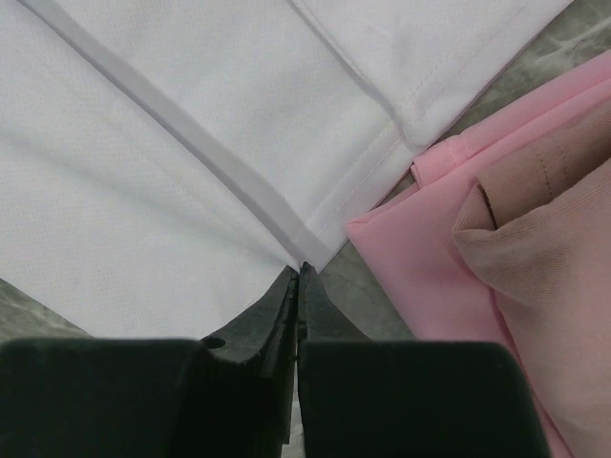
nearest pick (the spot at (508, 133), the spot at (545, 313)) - the spot at (545, 313)
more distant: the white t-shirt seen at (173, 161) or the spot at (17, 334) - the spot at (17, 334)
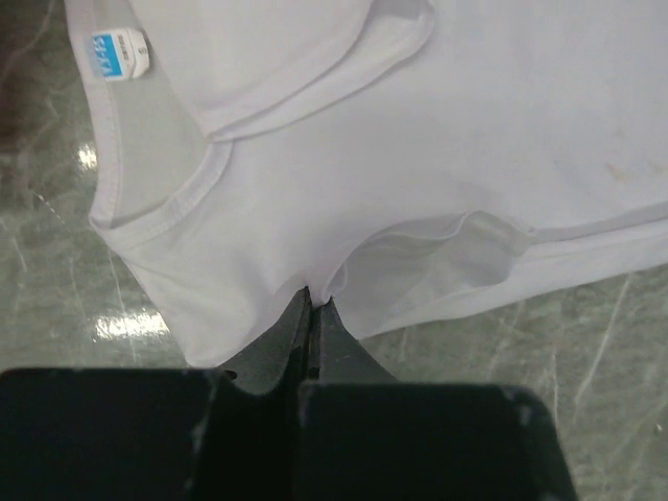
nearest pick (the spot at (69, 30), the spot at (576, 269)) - the spot at (69, 30)
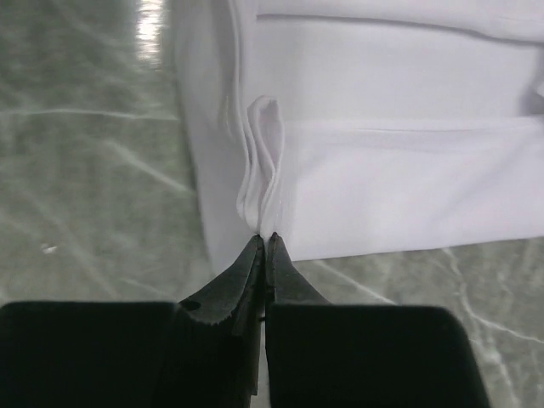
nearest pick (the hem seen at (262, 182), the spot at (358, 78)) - the hem seen at (262, 182)
